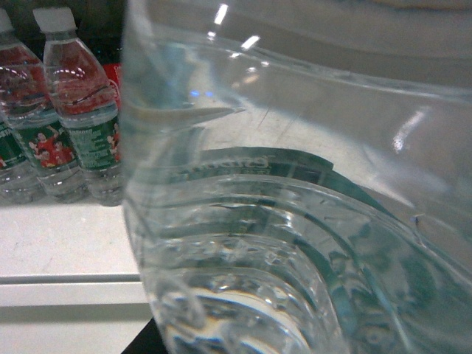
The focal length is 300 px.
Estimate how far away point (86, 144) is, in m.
0.322
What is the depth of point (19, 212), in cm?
38.1
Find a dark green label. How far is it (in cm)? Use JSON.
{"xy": [96, 143], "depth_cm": 32.4}
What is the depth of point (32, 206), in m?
0.388
